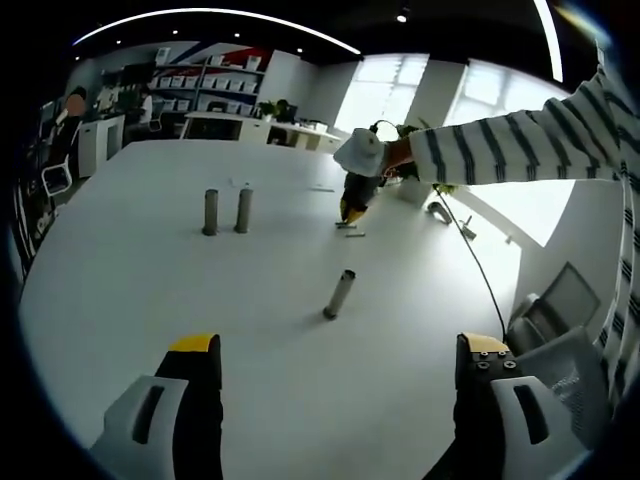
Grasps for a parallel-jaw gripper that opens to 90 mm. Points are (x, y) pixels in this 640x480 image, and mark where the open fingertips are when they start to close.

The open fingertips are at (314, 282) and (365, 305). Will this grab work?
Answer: Yes

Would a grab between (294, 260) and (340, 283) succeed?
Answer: No

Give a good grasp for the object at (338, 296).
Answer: [[324, 287], [354, 302]]

